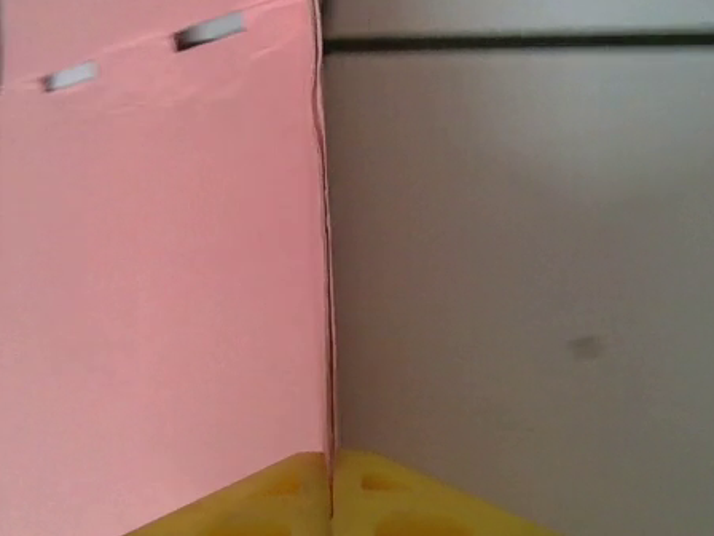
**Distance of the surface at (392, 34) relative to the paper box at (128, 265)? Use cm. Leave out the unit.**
8.1

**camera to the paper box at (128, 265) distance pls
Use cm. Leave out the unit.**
14.8

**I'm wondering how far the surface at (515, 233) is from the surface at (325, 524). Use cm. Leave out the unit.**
7.3

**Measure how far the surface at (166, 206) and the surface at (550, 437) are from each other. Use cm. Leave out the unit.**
9.6

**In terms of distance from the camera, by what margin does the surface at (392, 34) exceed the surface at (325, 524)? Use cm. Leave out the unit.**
6.6

